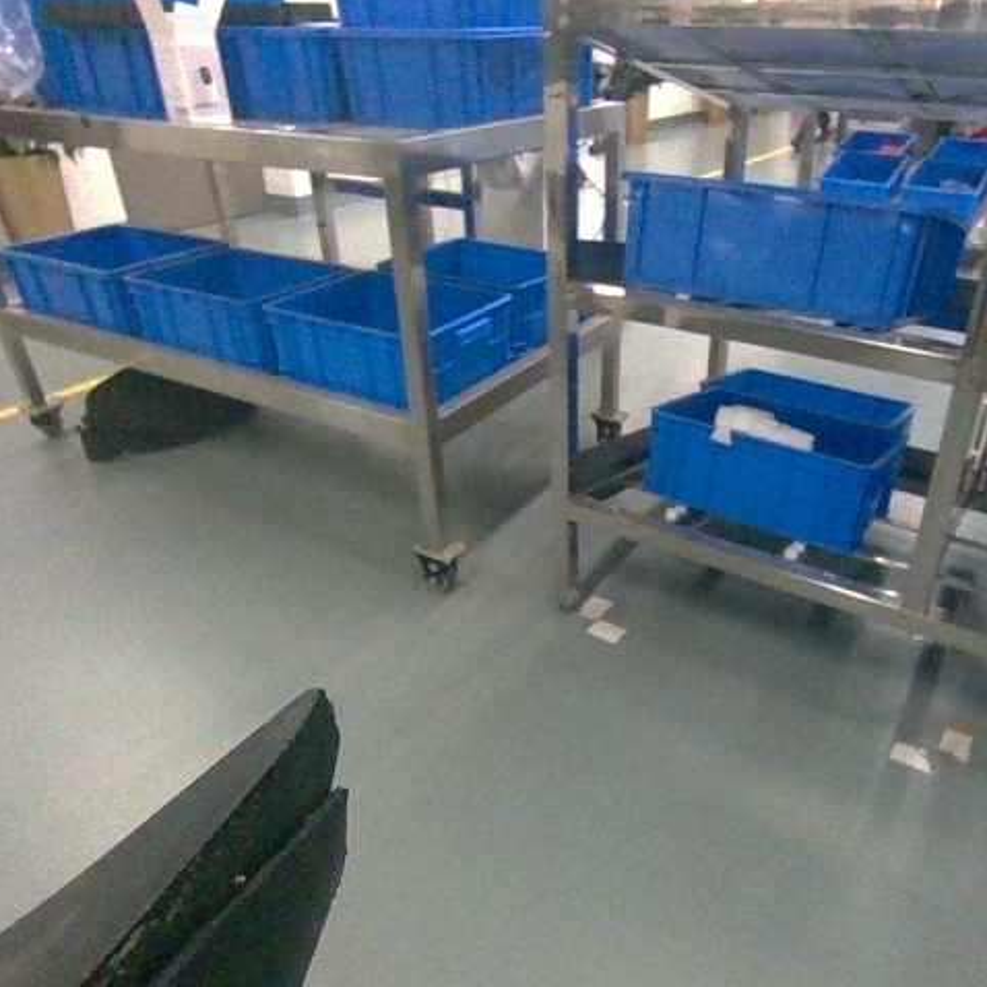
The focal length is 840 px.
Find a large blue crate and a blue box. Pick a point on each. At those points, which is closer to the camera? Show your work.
Large blue crate: pixel (874, 265), depth: about 116.2 cm
Blue box: pixel (337, 331), depth: about 162.4 cm
Depths: 116.2 < 162.4
Answer: large blue crate
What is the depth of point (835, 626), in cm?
168.0
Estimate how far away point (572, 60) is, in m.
1.210
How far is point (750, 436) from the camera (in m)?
1.456
